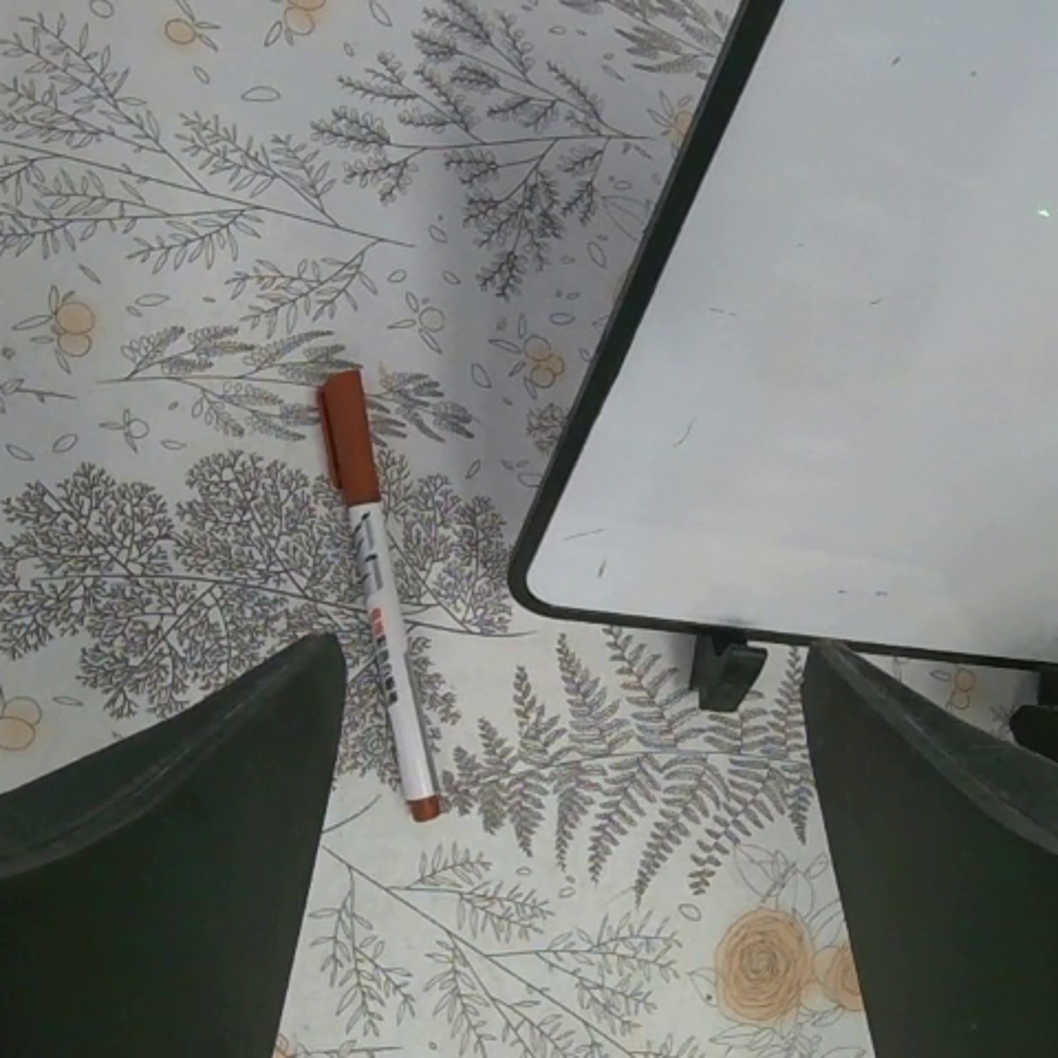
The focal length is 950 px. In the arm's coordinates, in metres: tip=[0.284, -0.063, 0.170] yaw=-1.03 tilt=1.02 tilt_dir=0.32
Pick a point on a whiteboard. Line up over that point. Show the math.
Whiteboard: at (1056, 380)
Going straight down, the gripper lands at: (413, 650)
Gap right in the picture ~ 0.138 m
Gap up in the picture ~ 0.067 m
Picture right, in the arm's axes = (cos(yaw), sin(yaw)) = (cos(-1.03), sin(-1.03)) = (0.515, -0.857)
Picture up, in the arm's axes = (-sin(yaw), cos(yaw)) = (0.857, 0.515)
Move = gap right * picture right + gap up * picture up = 0.138 * (0.515, -0.857) + 0.067 * (0.857, 0.515) = (0.128, -0.084) m
New position = tip + move = (0.284, -0.063) + (0.128, -0.084) = (0.412, -0.147) m
Length of the move = sqrt(0.128**2 + (-0.084)**2) = 0.153 m
Lined up already (within 0.02 m)? 0.153 >= 0.02, so no
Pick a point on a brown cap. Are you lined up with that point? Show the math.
Brown cap: at (342, 395)
Going straight down, the gripper lands at: (413, 650)
Gap right in the picture ~ -0.024 m
Gap up in the picture ~ 0.078 m
Picture right, in the arm's axes = (cos(yaw), sin(yaw)) = (cos(-1.03), sin(-1.03)) = (0.515, -0.857)
Picture up, in the arm's axes = (-sin(yaw), cos(yaw)) = (0.857, 0.515)
Move = gap right * picture right + gap up * picture up = -0.024 * (0.515, -0.857) + 0.078 * (0.857, 0.515) = (0.054, 0.061) m
New position = tip + move = (0.284, -0.063) + (0.054, 0.061) = (0.338, -0.002) m
Length of the move = sqrt(0.054**2 + 0.061**2) = 0.081 m
Lined up (within 0.02 m)? 0.081 >= 0.02, so no
